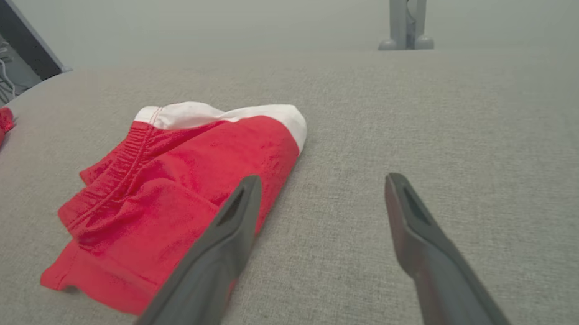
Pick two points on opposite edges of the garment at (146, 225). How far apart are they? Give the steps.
True size ≈ 17.6 cm
Opposite edges: (84, 291), (261, 106)
Size in pixels = √((261 − 84)² + (291 − 106)²) = 256 px
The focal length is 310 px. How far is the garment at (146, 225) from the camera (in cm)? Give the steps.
Depth = focal length × true size ÷ size in pixels = 310 × 17.6 ÷ 256 = 21.3 cm
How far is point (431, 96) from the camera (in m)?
0.300
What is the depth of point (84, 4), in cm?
75.8
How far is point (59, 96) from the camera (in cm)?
47.2
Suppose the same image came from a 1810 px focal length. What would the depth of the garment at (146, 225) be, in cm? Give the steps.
Depth = focal length × true size ÷ size in pixels = 1810 × 17.6 ÷ 256 = 124.4 cm
